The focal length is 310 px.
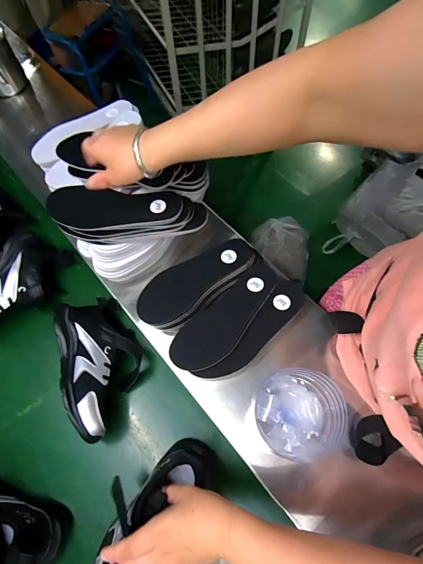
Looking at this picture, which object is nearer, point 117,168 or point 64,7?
point 117,168

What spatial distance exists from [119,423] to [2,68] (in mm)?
863

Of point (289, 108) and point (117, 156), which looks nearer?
point (289, 108)

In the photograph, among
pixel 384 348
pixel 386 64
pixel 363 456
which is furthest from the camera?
pixel 363 456

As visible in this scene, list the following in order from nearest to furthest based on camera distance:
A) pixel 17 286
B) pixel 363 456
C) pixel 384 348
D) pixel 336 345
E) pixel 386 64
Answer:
pixel 386 64
pixel 384 348
pixel 363 456
pixel 336 345
pixel 17 286

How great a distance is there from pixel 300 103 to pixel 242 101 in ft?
0.176

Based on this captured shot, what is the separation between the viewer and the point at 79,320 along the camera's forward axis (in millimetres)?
459

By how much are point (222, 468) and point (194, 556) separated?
0.139 meters

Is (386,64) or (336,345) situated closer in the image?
(386,64)

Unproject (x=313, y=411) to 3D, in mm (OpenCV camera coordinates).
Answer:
(135, 174, 406)

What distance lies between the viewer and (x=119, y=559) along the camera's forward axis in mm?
277

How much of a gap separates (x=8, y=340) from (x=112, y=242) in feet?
0.857

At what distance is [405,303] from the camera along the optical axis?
0.223m

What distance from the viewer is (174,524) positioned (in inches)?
10.96

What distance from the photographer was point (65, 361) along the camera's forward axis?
1.383 ft

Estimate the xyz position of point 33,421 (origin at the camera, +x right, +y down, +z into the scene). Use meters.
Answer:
(-0.279, 0.220, 0.453)

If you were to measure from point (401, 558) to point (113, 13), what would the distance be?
212.4 cm

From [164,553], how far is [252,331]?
0.269m

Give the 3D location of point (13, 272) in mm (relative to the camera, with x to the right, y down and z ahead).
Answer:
(-330, -13, 503)

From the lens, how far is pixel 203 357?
0.414 m

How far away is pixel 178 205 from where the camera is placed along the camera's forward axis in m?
0.462

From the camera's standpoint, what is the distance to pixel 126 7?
183.9 centimetres

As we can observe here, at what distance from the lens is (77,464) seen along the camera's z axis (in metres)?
0.431
